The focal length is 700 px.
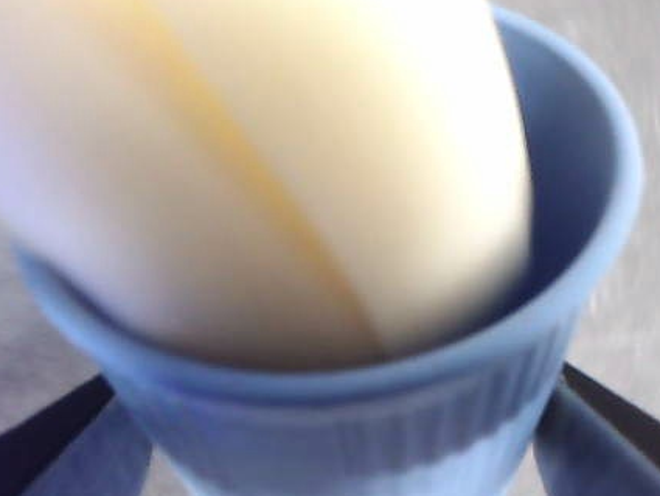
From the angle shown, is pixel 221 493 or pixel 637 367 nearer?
pixel 221 493

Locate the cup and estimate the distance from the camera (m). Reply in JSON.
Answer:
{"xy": [412, 434], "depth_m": 0.075}

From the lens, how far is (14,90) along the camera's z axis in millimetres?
76

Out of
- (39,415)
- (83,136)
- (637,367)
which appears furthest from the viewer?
(637,367)

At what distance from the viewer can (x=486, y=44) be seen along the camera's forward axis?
96mm

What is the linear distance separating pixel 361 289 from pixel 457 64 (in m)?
0.032

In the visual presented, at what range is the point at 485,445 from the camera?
0.285 feet

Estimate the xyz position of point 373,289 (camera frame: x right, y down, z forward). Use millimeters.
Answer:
(6, 5, 91)

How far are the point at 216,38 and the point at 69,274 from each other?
0.113 feet

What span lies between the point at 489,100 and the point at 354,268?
0.099 feet

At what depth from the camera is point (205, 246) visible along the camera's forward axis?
0.085 metres

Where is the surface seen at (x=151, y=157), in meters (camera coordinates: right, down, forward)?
(-0.020, -0.010, 0.079)

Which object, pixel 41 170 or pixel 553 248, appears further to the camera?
pixel 553 248

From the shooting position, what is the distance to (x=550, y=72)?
0.100 meters

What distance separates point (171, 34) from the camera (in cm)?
7.5

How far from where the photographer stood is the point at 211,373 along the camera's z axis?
0.071m

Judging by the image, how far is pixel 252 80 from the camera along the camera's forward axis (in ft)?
0.258

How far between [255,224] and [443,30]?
0.113 ft
